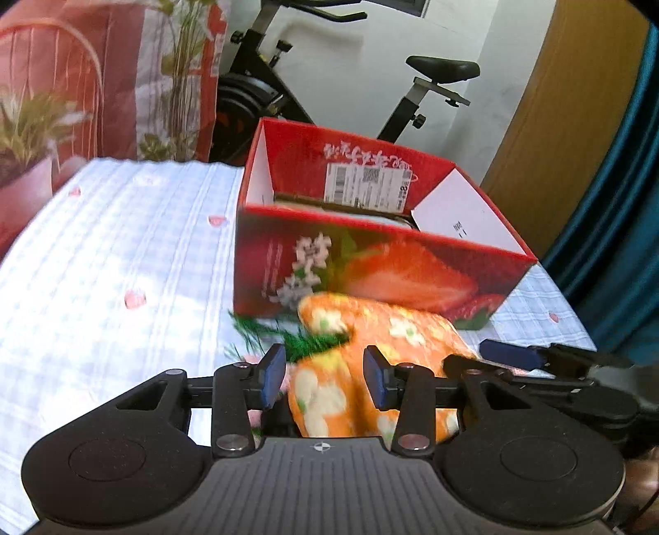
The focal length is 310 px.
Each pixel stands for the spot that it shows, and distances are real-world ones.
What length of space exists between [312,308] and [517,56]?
3.458 feet

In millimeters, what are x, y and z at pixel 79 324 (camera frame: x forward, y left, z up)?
(233, 243, -45)

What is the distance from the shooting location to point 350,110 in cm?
117.9

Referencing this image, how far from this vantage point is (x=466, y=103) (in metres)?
0.842

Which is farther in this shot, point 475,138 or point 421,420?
point 475,138

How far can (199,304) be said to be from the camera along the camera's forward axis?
0.294 m

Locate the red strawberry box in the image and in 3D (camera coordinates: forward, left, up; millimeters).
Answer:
[370, 271], at (264, -40, 6)

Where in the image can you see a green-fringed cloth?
(263, 329)

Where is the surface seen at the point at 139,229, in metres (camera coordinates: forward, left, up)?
(0.346, 0.239, 0.065)

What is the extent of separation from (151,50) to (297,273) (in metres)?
0.661

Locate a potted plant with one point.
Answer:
[29,173]

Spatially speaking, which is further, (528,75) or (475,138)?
(475,138)

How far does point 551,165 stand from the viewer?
2.049ft

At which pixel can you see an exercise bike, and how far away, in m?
[412,95], 0.866 m

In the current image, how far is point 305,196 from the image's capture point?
45.1cm

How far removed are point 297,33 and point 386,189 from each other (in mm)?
1045

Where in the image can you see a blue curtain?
(626, 205)

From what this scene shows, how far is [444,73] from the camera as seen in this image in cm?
75.2

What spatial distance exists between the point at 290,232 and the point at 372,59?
119.7 centimetres

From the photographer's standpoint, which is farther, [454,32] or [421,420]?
[454,32]

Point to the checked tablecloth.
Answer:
(103, 268)

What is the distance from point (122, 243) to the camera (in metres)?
0.321

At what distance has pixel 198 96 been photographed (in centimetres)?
74.8
